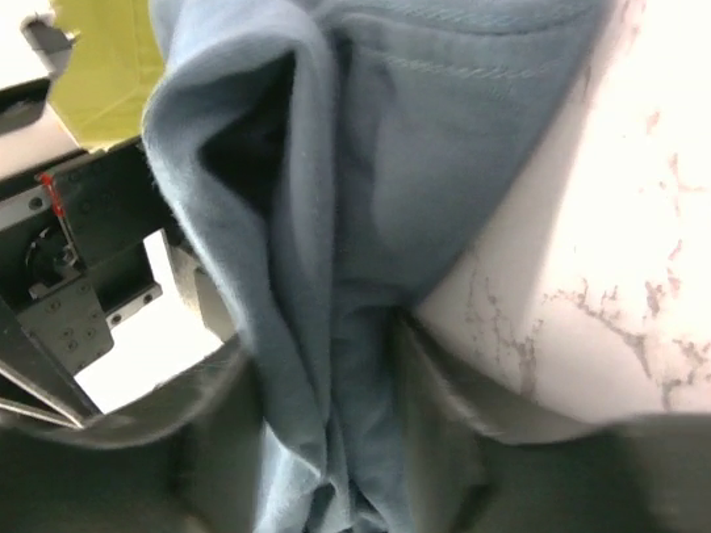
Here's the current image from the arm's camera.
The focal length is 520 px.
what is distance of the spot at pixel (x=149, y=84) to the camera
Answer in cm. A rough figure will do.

From the viewpoint of this photo, the spot at pixel (x=149, y=84) is 47 centimeters away.

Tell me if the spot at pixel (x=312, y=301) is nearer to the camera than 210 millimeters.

Yes

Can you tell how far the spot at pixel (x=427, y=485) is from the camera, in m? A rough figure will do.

The distance from the camera to the spot at pixel (x=427, y=485) is 0.09 meters.

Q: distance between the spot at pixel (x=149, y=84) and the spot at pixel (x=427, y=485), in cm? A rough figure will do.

Going straight from the spot at pixel (x=149, y=84) to the spot at pixel (x=427, y=485) covers 48 centimeters.

